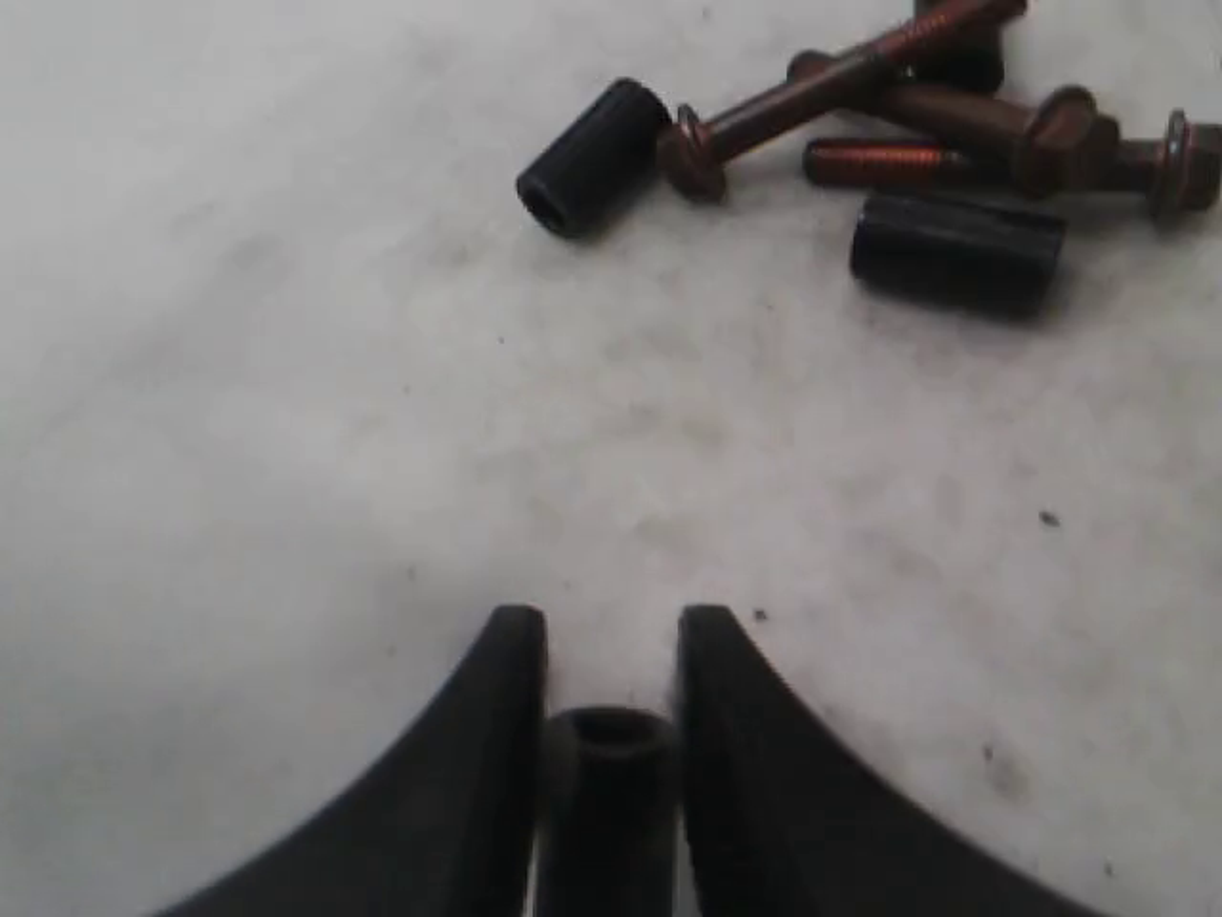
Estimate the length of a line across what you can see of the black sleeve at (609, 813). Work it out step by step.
Physical span ≈ 1.5 cm
Edges: (541, 810), (677, 816)
Span in the image = √((677 - 541)² + (816 - 810)²) = 136 px
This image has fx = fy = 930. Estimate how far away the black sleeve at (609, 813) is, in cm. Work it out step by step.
Depth = focal length · physical span / span in the image = 930 · 1.5 / 136 = 10.3 cm
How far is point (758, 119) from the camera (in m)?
0.191
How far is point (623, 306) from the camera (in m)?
0.192
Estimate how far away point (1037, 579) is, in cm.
14.8
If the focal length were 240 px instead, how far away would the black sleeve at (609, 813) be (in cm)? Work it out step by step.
Depth = focal length · physical span / span in the image = 240 · 1.5 / 136 = 2.6 cm
